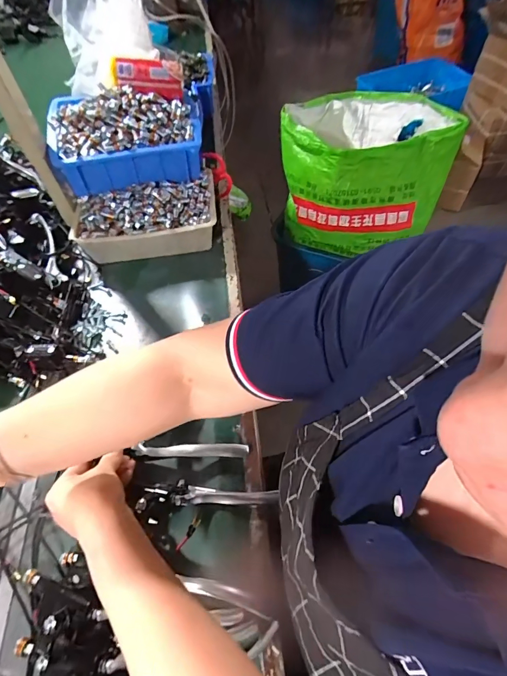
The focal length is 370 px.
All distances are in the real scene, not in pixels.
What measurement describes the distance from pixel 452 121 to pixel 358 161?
1.018ft

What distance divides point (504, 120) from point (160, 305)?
2207 millimetres

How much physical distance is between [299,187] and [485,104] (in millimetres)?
1922

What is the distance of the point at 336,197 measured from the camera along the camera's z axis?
0.906m

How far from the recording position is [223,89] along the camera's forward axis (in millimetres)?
1441

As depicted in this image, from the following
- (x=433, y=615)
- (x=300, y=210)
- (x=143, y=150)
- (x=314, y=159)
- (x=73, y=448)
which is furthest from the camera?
(x=300, y=210)

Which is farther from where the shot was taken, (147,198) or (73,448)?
(147,198)

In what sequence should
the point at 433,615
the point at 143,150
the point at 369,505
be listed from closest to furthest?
1. the point at 433,615
2. the point at 369,505
3. the point at 143,150

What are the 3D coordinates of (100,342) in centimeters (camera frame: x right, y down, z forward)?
(-23.9, 0.6, 57.8)

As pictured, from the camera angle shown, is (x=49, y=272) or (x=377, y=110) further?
(x=377, y=110)

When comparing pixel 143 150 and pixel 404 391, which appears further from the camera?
pixel 143 150

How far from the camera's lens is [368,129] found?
3.565 feet

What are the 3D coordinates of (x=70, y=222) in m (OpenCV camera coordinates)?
(-0.331, -0.208, 0.668)

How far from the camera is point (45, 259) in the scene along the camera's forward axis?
0.614 metres

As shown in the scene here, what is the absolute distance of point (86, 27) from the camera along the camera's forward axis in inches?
27.09

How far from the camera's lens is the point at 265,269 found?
1660 mm

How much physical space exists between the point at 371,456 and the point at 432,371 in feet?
0.238

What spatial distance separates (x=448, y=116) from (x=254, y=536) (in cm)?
106.8

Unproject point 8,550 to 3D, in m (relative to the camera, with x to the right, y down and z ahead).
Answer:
(-0.281, 0.245, 0.425)

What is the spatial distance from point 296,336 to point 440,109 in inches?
41.71

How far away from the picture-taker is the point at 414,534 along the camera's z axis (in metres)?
0.200

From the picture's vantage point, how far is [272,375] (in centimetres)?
30.6

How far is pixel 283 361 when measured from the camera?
0.299 metres
